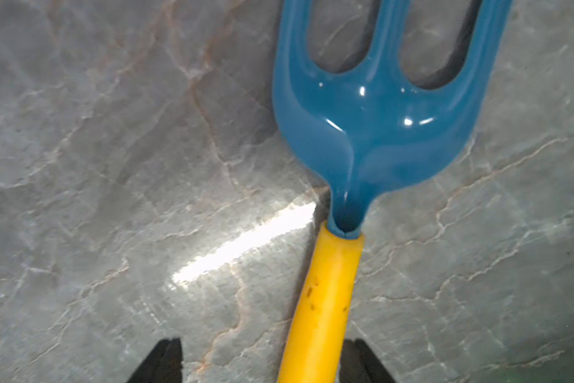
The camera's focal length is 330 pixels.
* **the handle near [319, 335] distance (gripper tips) (cm):** 4.5
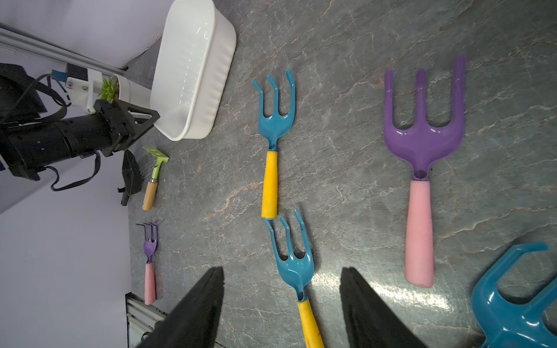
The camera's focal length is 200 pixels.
* **the pink handle near [419, 235] distance (gripper tips) (cm):** 17.9
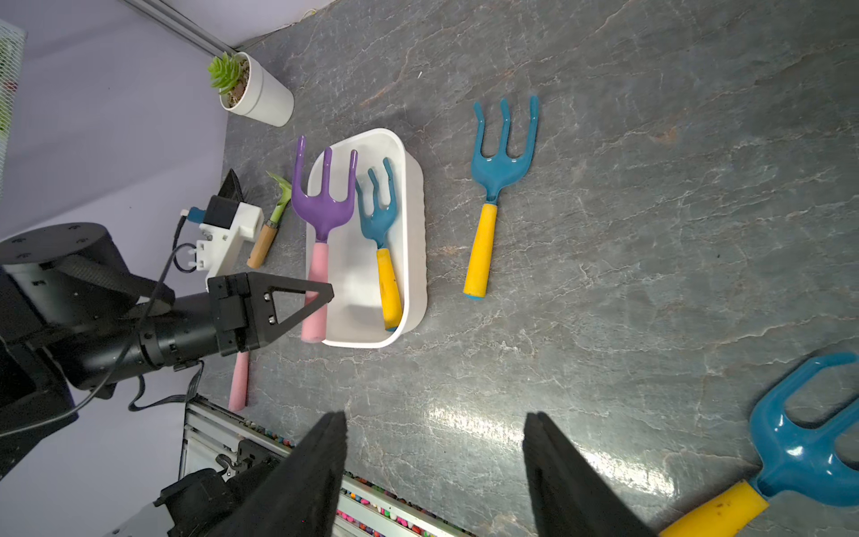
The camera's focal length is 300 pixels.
* **the storage box near [418, 260] distance (gripper tips) (cm):** 26.7
